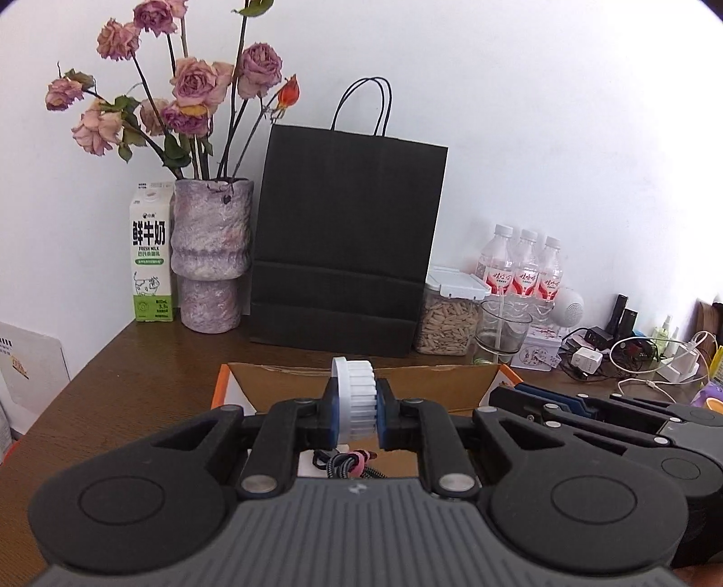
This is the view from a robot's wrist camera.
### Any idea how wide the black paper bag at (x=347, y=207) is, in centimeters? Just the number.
24.8

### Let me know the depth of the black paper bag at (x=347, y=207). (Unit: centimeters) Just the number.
45.5

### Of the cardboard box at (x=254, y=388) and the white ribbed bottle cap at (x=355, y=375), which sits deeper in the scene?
cardboard box

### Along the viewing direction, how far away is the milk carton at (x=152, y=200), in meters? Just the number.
0.440

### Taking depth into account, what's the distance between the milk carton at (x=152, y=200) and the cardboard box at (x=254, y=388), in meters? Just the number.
0.347

